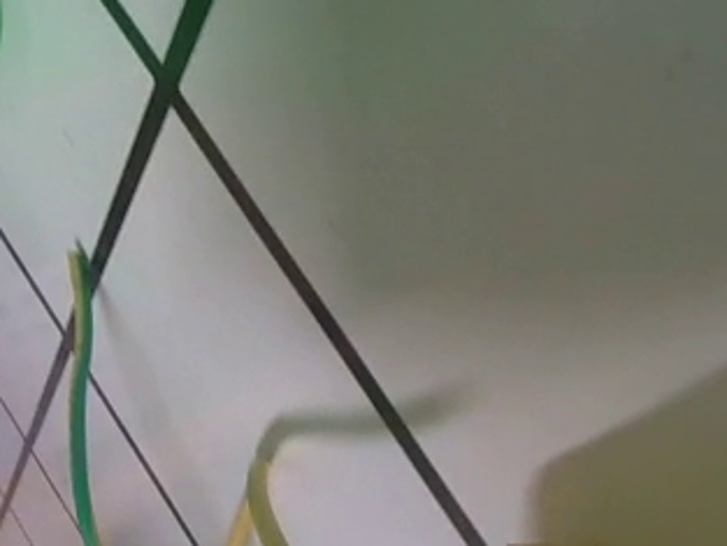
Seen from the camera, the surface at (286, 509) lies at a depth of 0.146 m.
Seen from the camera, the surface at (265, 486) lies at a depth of 0.148 m.
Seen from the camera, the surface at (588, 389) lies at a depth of 0.082 m.
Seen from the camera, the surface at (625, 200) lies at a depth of 0.070 m.
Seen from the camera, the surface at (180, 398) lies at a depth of 0.161 m.
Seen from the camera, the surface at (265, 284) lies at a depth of 0.118 m.
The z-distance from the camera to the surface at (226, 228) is 0.120 m.
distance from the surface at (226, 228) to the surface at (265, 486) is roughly 0.049 m
